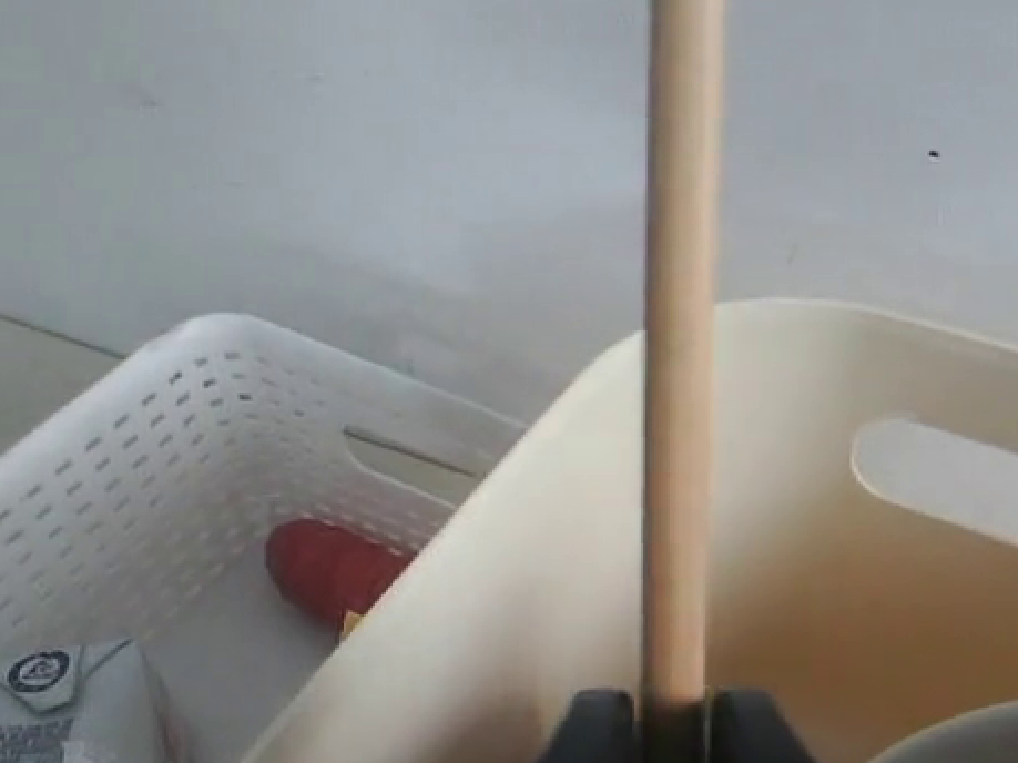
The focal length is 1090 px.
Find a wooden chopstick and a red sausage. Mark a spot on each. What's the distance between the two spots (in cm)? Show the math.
Wooden chopstick: pixel (684, 311), depth ~ 9.5 cm
Red sausage: pixel (336, 571), depth ~ 33.7 cm
Difference across the image ~ 11.3 cm
Depth difference = 33.7 - 9.5 = 24.2 cm
Total distance = sqrt(difference across the image**2 + depth difference**2) = sqrt(11.3**2 + 24.2**2) = 26.7 cm
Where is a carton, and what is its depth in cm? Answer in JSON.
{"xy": [49, 750], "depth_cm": 26.5}
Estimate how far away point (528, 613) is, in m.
0.226
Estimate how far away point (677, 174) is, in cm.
9.2
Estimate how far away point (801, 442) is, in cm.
26.6
